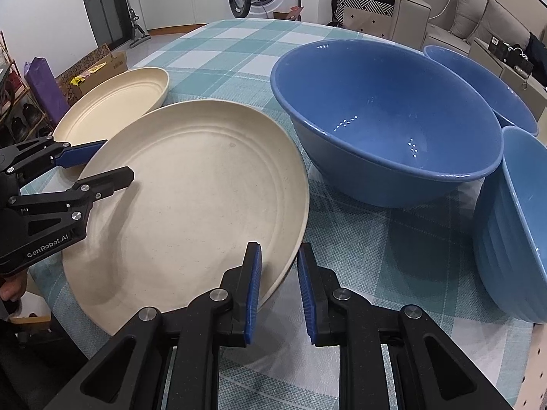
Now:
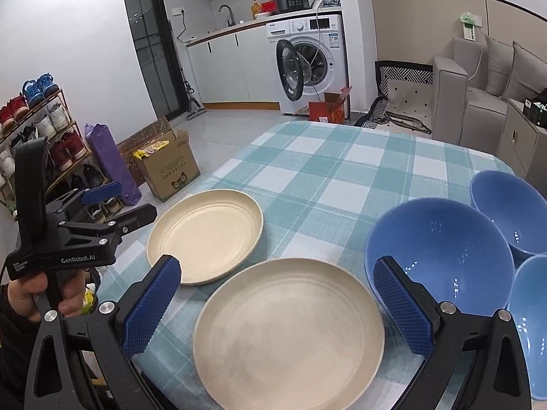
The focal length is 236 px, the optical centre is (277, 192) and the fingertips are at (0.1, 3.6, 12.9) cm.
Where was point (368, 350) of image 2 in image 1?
[287, 216]
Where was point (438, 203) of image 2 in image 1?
[378, 48]
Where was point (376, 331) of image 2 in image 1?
[298, 191]
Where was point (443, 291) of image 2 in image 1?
[399, 156]
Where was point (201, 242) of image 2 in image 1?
[104, 122]
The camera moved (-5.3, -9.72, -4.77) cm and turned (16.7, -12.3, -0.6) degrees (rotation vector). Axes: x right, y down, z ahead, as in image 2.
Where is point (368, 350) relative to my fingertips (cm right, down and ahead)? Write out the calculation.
Match in image 1: (287, 216)
Lens distortion: too large to triangulate
Depth by eye ≈ 17.9 cm
Right of the camera ≈ 9.0 cm
Down from the camera ≈ 15.5 cm
From the fingertips = (right, down, depth) - fingertips = (9.0, 15.5, 17.9) - (0.1, 3.6, 12.9) = (8.9, 11.9, 5.0) cm
If I closed now, would that point be between the fingertips? no
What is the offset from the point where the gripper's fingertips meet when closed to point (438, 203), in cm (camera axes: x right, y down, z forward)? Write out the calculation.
Match in image 1: (378, 48)
Lens distortion: too large to triangulate
Depth by eye ≈ 22.8 cm
Right of the camera ≈ 18.9 cm
Down from the camera ≈ 1.3 cm
From the fingertips = (right, down, depth) - fingertips = (18.9, 1.3, 22.8) - (0.1, 3.6, 12.9) = (18.8, -2.3, 9.9) cm
If I closed now, would that point be between the fingertips? no
